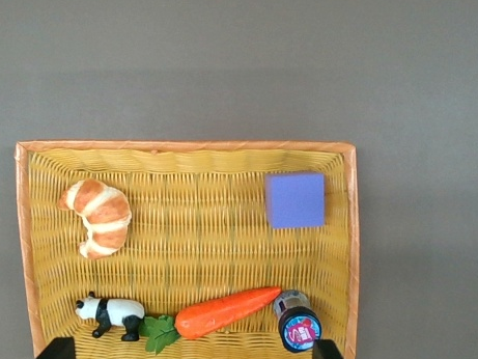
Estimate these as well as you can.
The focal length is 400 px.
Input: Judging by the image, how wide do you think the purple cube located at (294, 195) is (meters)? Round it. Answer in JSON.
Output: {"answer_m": 0.07}
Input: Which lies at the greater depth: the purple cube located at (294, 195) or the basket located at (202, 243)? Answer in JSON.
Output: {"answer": "basket"}
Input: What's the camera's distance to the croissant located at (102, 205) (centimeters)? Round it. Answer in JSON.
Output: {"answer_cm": 48}
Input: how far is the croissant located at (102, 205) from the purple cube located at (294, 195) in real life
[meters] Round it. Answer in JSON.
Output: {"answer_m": 0.23}
